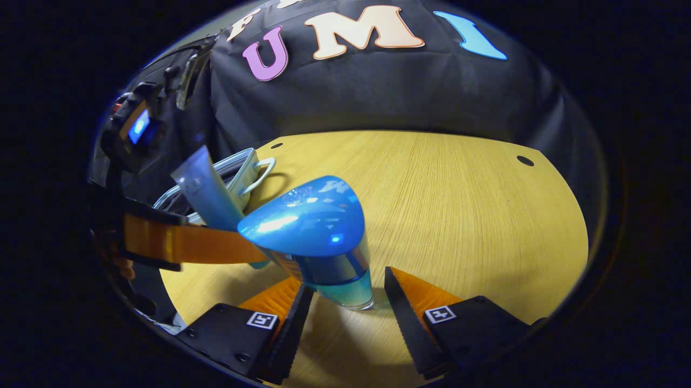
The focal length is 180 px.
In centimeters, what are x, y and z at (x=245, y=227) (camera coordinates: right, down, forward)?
(-4.2, 1.4, 6.3)

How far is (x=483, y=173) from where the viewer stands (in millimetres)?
257

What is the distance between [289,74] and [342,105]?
28.3cm

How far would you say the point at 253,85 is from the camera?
1.897ft

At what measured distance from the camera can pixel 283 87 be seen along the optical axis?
55.0 centimetres

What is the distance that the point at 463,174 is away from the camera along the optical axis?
267 mm

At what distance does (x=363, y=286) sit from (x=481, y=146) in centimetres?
48.8

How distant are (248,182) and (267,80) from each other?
0.603 metres

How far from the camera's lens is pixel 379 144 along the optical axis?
448mm

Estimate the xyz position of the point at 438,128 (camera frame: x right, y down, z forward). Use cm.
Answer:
(29.7, -25.5, 45.5)

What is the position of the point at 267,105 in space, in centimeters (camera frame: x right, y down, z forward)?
(-36.4, -49.9, 64.6)

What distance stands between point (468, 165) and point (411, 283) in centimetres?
31.0

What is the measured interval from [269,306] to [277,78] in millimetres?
818

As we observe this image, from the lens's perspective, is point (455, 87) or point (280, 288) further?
point (455, 87)

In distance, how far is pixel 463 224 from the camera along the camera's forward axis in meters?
0.186

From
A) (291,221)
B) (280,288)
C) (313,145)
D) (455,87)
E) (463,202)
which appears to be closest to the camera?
(291,221)

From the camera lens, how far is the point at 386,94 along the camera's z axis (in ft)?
1.465

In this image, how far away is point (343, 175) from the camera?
350mm

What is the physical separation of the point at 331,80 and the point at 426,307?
68.2 cm

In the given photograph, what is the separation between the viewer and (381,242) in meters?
0.199

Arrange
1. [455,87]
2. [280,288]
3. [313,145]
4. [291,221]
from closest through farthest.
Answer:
[291,221]
[280,288]
[455,87]
[313,145]

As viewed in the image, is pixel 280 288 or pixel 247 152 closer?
pixel 280 288

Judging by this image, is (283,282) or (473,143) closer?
(283,282)
